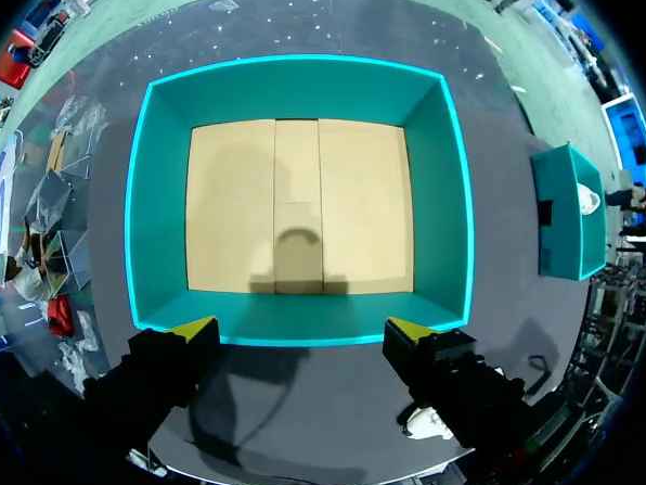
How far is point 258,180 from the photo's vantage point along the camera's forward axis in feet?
1.037

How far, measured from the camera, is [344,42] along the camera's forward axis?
12.65 inches

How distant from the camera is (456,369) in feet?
0.185

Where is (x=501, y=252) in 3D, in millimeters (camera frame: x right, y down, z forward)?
(362, 21, 362)

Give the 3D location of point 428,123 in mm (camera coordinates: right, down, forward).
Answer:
(144, -159, 255)

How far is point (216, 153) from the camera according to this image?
1.012 ft

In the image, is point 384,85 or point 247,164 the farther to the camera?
point 247,164

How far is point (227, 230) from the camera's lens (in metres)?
0.315

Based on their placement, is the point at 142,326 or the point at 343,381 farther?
the point at 343,381

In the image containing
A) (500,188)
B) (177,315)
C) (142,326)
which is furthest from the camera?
(500,188)

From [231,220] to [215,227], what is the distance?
28 millimetres

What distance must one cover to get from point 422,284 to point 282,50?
1.555 feet

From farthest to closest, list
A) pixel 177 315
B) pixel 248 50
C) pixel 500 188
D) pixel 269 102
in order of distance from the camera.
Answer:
pixel 500 188, pixel 248 50, pixel 269 102, pixel 177 315

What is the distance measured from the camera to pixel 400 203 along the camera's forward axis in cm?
33.5

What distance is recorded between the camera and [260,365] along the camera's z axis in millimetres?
329

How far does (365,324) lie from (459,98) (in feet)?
1.532

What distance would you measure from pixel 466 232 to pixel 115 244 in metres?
0.549

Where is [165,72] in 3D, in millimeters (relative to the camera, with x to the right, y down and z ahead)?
(-326, -359, 293)

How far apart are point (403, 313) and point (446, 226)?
115 mm

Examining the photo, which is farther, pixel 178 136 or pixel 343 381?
pixel 343 381

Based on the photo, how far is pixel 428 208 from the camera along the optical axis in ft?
0.953

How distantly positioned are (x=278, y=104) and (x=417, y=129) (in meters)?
0.204

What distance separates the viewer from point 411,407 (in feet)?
1.169
